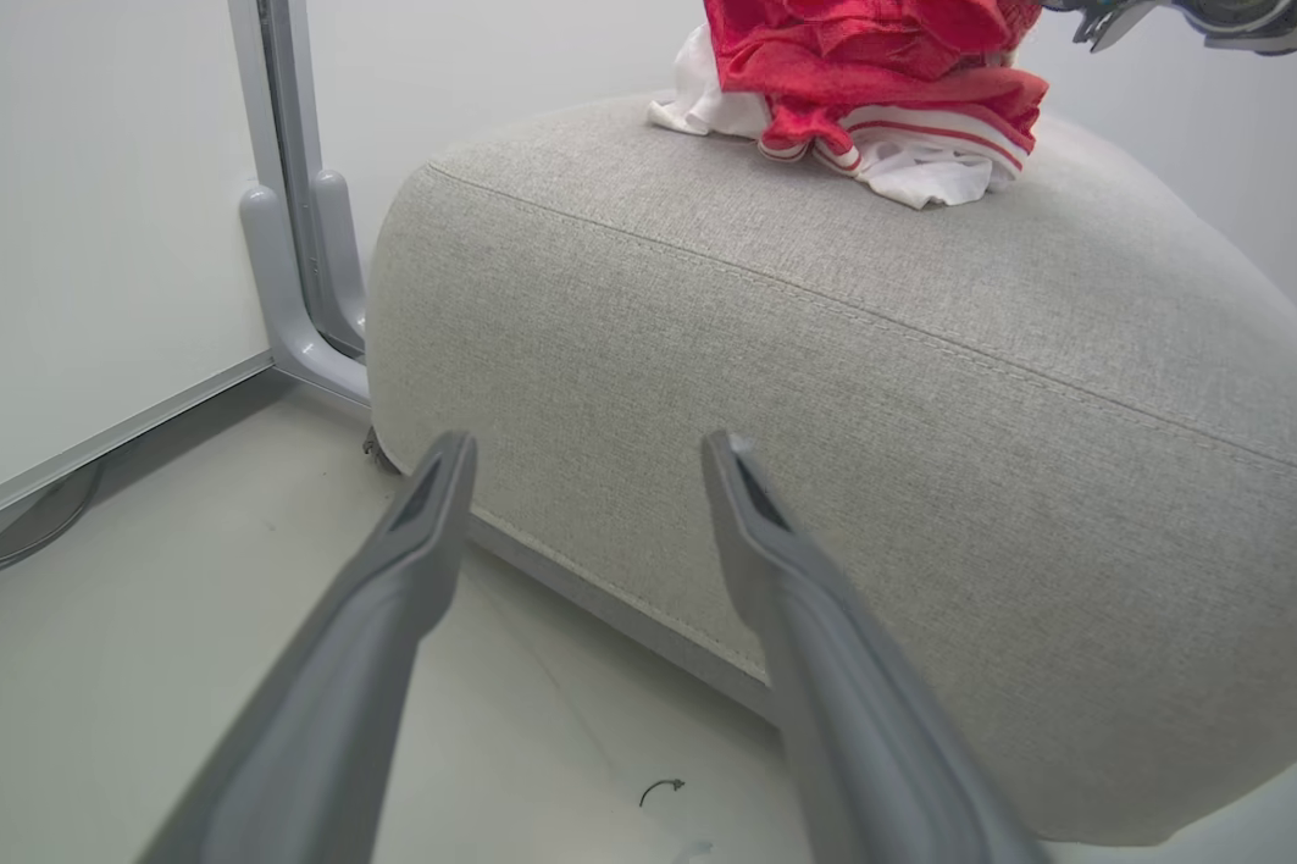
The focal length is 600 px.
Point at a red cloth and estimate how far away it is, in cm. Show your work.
Position in the image: (833, 48)
Endpoints: (718, 69), (1013, 69)
Size in pixels = 1013 − 718 = 295 px
Actual size ≈ 15.4 cm
Distance = focal length × actual size / size in pixels = 600 × 15.4 / 295 = 31.3 cm
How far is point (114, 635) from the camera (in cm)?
43.4
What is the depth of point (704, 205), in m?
0.301
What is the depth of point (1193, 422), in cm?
21.7
